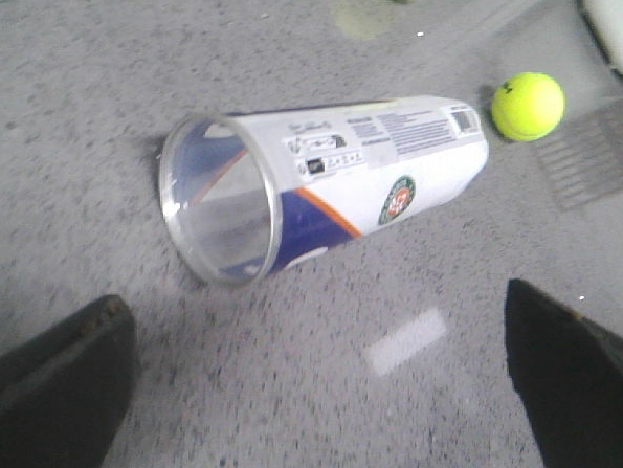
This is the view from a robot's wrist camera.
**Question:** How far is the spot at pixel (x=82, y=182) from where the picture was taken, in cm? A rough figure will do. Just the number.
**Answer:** 23

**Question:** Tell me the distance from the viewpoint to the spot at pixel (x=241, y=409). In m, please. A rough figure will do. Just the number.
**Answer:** 0.23

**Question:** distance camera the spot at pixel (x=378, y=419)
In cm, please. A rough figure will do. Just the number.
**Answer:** 28

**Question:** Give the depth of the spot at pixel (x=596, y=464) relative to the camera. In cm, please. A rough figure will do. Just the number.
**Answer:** 7

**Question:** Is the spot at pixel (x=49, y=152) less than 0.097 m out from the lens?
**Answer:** Nope.

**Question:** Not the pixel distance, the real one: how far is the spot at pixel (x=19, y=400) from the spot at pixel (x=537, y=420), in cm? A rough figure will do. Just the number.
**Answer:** 8

